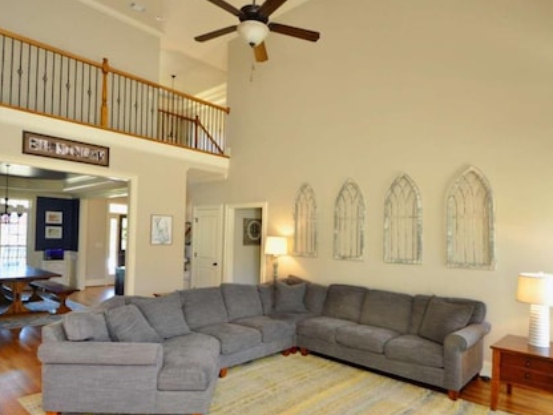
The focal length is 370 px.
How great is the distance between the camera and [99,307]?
135 inches

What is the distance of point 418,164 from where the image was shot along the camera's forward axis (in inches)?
181

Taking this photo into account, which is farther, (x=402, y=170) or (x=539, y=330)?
(x=402, y=170)

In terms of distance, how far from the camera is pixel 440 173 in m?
4.40

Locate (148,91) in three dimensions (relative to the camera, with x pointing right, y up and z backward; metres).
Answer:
(-2.35, 2.11, -7.11)

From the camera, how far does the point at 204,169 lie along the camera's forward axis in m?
6.83

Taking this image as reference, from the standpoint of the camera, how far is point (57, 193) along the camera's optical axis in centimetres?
982

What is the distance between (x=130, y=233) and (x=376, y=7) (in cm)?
480

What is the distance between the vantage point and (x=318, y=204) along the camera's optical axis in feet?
18.4

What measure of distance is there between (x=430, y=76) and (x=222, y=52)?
4771mm

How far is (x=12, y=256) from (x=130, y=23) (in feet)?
21.3

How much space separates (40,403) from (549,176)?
5.09 m

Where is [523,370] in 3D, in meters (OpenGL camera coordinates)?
(2.06, -1.36, -2.99)

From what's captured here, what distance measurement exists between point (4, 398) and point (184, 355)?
167 cm

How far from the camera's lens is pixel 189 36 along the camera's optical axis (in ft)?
24.1

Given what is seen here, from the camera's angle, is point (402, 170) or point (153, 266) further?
point (153, 266)

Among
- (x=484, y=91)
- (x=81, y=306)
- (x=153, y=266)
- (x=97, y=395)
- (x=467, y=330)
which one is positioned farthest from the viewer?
(x=81, y=306)

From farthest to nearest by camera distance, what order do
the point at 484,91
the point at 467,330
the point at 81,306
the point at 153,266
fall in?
the point at 81,306
the point at 153,266
the point at 484,91
the point at 467,330

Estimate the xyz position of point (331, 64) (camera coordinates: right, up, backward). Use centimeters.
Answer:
(82, 208, -566)

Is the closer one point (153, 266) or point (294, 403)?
point (294, 403)

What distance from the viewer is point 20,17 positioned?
19.2 ft

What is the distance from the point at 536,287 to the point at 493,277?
2.71 feet

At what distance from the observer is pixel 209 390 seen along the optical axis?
286cm
